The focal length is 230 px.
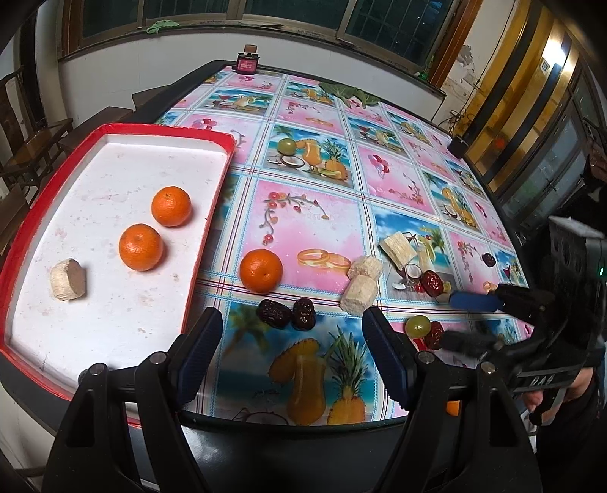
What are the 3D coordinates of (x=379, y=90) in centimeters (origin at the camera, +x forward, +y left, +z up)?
(113.6, -54.2, 98.3)

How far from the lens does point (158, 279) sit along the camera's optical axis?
16.4 cm

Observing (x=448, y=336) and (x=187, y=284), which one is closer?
(x=448, y=336)

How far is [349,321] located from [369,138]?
0.368 metres

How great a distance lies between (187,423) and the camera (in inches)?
4.56

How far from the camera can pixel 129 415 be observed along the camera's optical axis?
10.0 cm

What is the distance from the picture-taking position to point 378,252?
9.69 inches

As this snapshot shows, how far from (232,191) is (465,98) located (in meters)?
1.786

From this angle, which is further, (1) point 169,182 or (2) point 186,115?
(2) point 186,115

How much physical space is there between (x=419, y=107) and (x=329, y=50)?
70.3 cm

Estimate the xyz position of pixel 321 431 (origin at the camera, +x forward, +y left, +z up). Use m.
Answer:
(0.136, -0.023, -0.138)

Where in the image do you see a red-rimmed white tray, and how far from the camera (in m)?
[183, 243], 0.189 m

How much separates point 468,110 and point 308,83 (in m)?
1.403

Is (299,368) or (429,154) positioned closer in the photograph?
(299,368)

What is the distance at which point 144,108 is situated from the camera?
1.044 feet

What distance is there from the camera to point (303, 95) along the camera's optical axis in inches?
18.64

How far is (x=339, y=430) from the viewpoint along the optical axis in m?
0.138

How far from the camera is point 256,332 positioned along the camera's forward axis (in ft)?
0.554

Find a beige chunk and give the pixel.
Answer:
(68,278)

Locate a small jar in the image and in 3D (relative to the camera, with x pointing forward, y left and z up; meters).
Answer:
(247, 61), at (0.467, 0.119, 0.499)
